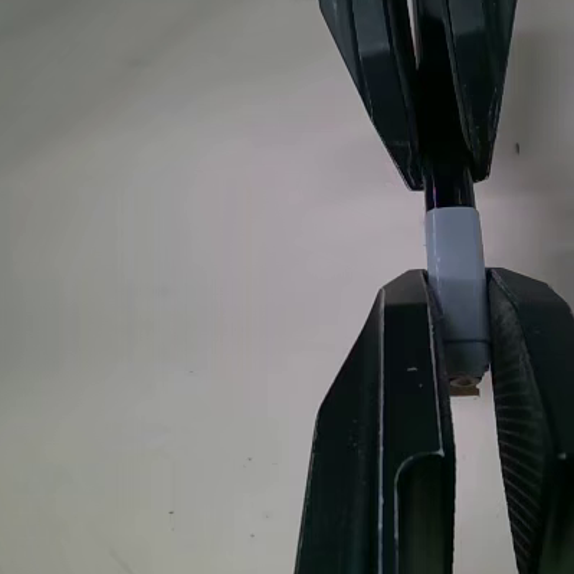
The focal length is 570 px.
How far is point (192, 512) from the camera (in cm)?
14.8
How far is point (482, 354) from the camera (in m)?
0.090
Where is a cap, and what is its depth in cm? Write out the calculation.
Pixel: (451, 256)
Opposite edges: (452, 208), (464, 384)
Apparent span = sqrt((464 - 452)**2 + (384 - 208)**2) = 176 px
True span ~ 3.0 cm
Depth = focal length * true span / apparent span = 570 * 3.0 / 176 = 9.7 cm
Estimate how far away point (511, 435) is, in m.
0.076
